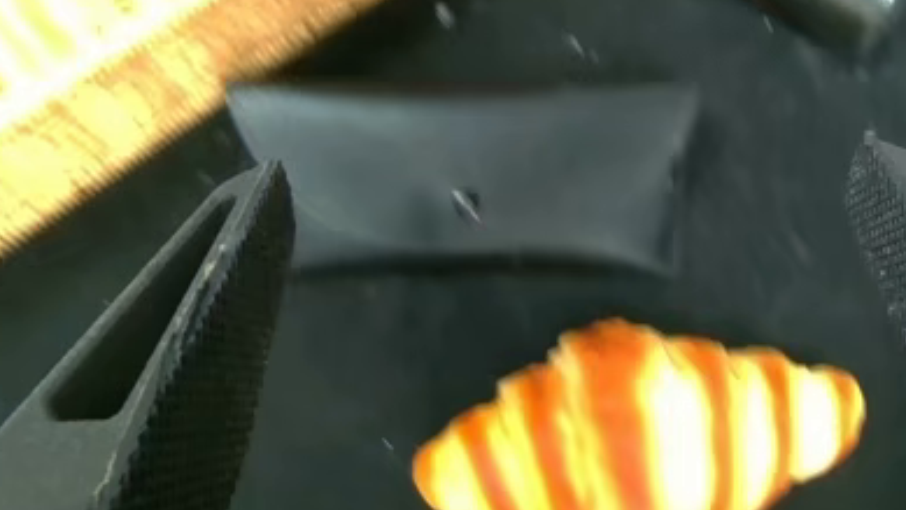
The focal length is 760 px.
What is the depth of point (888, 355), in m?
0.288
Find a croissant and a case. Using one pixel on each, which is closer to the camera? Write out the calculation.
Croissant: pixel (641, 448), depth ≈ 22.9 cm
Case: pixel (466, 182), depth ≈ 26.4 cm
Compare the depths: 22.9 < 26.4
Closer: croissant
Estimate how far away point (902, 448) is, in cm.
27.8
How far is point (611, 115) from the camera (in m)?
0.268
